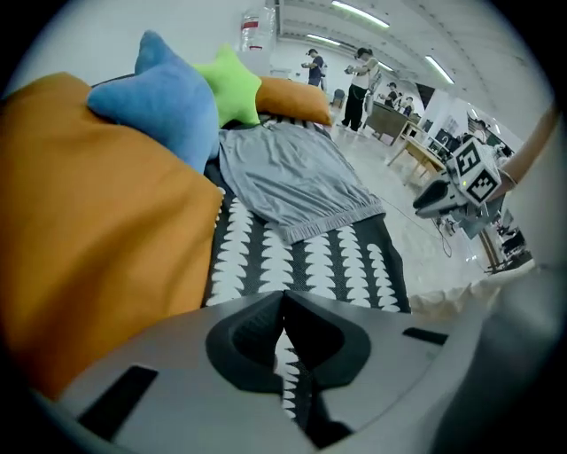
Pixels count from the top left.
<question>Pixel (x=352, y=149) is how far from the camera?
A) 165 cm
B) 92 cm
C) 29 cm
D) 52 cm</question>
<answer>A)</answer>
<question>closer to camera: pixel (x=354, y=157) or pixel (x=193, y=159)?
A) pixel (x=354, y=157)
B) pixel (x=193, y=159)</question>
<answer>B)</answer>
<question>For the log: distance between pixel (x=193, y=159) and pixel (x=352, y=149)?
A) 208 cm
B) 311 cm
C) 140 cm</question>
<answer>A)</answer>
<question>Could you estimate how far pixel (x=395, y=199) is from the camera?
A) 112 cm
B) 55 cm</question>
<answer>A)</answer>
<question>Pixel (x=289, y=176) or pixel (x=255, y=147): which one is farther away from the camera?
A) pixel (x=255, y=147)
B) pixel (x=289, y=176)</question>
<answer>A)</answer>
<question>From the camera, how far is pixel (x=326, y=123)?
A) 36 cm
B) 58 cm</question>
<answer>B)</answer>
